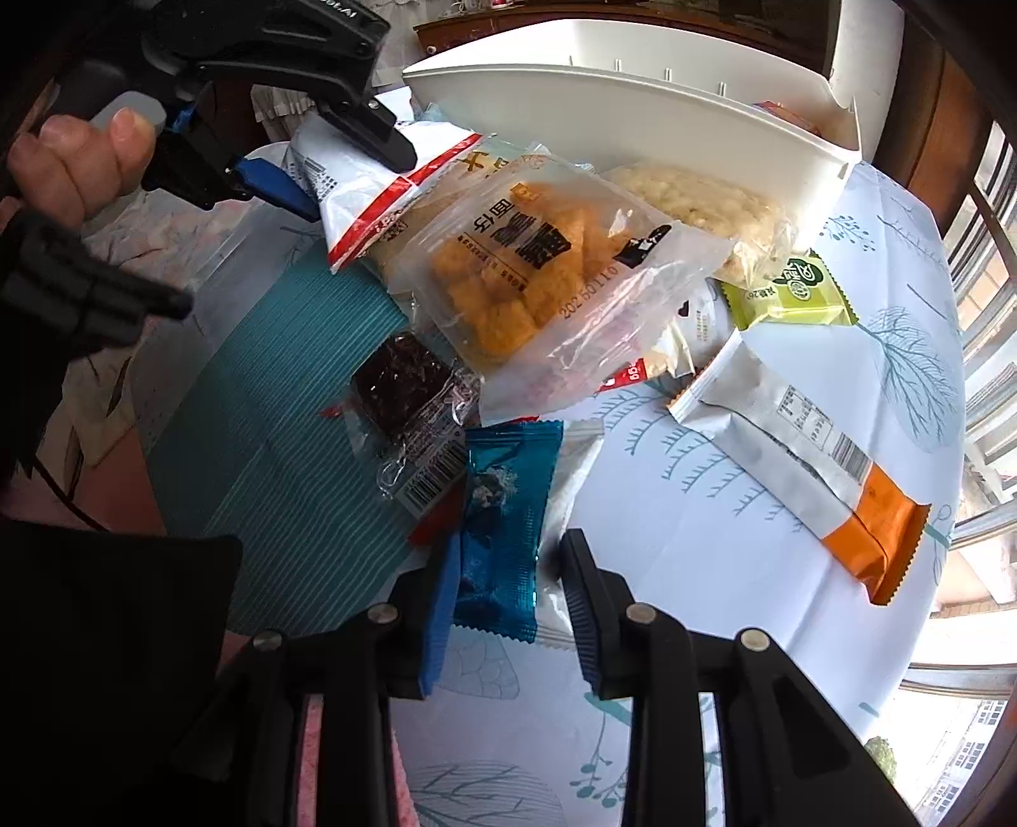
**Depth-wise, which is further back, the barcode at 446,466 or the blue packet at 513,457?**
the barcode

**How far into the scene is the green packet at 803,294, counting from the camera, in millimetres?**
139 millimetres

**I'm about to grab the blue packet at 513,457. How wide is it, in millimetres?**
25 millimetres

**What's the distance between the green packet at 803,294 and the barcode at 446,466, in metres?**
0.187 metres

